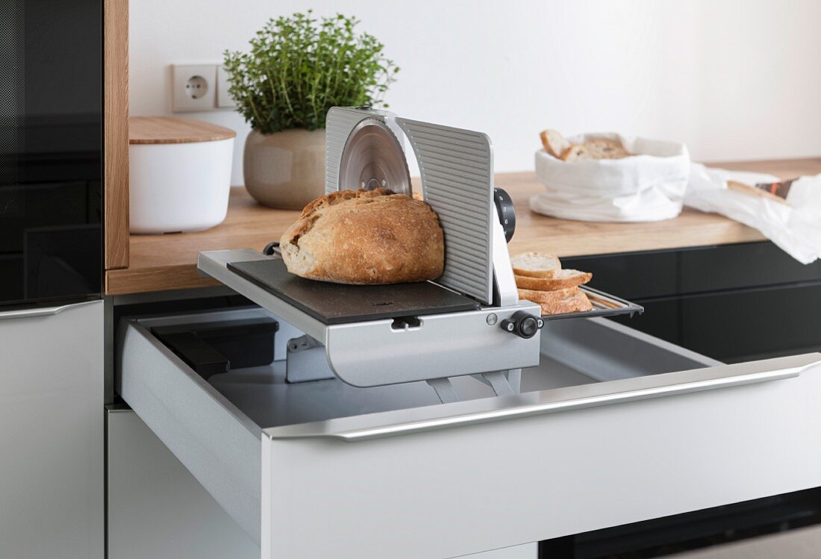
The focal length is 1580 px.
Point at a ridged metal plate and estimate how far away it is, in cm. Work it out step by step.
Position in the image: (458, 200)
Edges: (442, 126), (483, 302)
Apparent span = sqrt((483 - 442)**2 + (302 - 126)**2) = 181 px
Actual span ~ 21.0 cm
Distance = focal length * actual span / apparent span = 1580 * 21.0 / 181 = 183.3 cm
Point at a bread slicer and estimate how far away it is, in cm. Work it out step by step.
Position in the image: (404, 311)
Edges: (404, 380), (407, 119)
Apparent span = sqrt((407 - 404)**2 + (380 - 119)**2) = 261 px
Actual span ~ 30.1 cm
Distance = focal length * actual span / apparent span = 1580 * 30.1 / 261 = 182.2 cm
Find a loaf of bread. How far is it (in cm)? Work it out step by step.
Position in the image: (364, 239)
Edges: (279, 241), (443, 239)
Apparent span = sqrt((443 - 279)**2 + (241 - 239)**2) = 164 px
Actual span ~ 19.6 cm
Distance = focal length * actual span / apparent span = 1580 * 19.6 / 164 = 188.8 cm
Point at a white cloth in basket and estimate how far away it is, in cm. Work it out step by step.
Position in the image: (614, 183)
Edges: (531, 198), (688, 175)
Apparent span = sqrt((688 - 531)**2 + (198 - 175)**2) = 159 px
Actual span ~ 27.5 cm
Distance = focal length * actual span / apparent span = 1580 * 27.5 / 159 = 273.3 cm
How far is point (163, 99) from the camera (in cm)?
283.9
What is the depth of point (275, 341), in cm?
226.0
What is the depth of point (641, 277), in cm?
264.3
